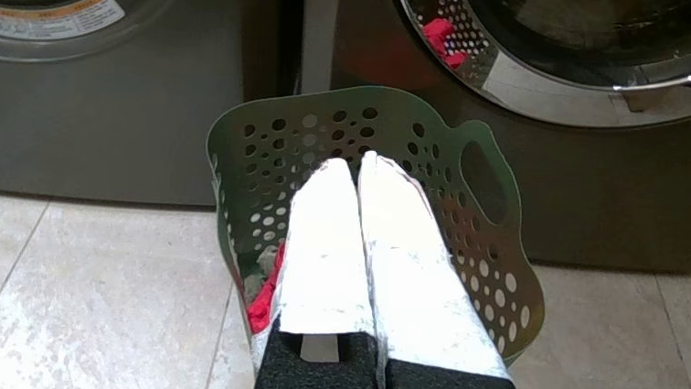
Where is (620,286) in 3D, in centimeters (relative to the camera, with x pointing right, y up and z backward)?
(41.9, -14.1, -94.7)

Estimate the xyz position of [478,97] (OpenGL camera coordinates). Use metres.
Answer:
(0.155, 0.115, -0.721)

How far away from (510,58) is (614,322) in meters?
0.46

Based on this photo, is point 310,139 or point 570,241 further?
point 570,241

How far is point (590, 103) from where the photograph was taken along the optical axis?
2.288 feet

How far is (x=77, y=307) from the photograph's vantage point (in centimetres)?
81.4

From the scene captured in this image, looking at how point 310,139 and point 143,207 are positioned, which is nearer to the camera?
point 310,139

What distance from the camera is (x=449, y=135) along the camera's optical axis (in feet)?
2.25

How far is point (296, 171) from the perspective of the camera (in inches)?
30.69

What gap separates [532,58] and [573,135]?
0.14 meters

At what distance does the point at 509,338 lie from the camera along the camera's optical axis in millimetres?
609

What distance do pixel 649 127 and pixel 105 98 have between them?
681mm

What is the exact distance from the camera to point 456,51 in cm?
67.7

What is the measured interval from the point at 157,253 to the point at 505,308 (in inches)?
20.68

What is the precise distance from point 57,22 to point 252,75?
24.8 centimetres

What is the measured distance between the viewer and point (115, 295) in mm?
833

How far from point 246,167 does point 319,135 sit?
3.93 inches

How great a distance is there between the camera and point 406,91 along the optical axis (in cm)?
72.2

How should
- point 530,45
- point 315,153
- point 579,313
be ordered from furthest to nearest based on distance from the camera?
point 579,313
point 315,153
point 530,45

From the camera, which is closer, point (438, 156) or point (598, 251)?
point (438, 156)

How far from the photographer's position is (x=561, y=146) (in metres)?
0.77

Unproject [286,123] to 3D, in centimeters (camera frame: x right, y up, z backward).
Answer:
(-7.3, 8.7, -72.0)

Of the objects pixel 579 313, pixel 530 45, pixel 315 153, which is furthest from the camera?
pixel 579 313
